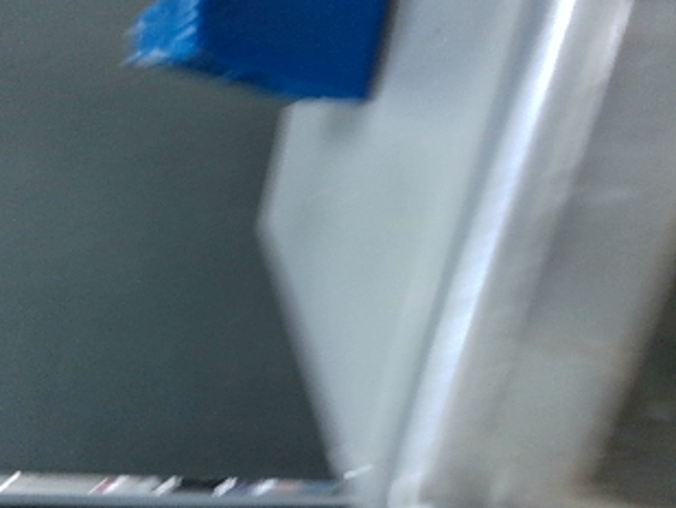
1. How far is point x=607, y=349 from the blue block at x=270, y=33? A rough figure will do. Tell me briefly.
approx 0.08 metres
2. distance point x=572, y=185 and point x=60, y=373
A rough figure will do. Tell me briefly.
My estimate is 0.56 metres.
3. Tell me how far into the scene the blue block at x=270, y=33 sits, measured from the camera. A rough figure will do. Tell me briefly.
That's 0.12 metres.
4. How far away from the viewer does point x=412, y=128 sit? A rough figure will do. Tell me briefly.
Estimated at 0.11 metres.
